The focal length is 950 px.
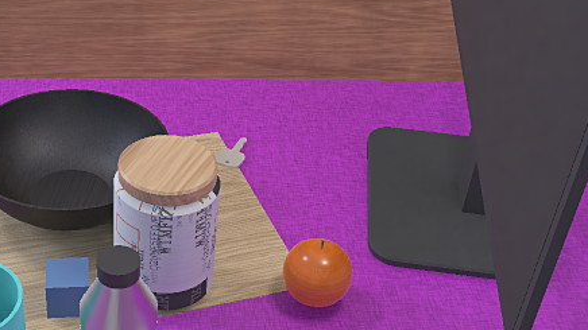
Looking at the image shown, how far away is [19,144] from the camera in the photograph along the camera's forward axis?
3.043 ft

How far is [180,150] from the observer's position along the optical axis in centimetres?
77.3

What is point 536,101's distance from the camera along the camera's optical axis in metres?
0.688

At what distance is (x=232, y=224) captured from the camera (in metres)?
0.907

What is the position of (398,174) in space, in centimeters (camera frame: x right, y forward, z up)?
(10.6, 98.6, -1.0)

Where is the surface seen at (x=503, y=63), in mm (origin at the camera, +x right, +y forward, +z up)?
(172, 803, 83)

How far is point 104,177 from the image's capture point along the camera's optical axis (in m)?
0.935

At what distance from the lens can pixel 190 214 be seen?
74.2 centimetres

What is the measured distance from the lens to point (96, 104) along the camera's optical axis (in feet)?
3.123

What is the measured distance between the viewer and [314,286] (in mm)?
797
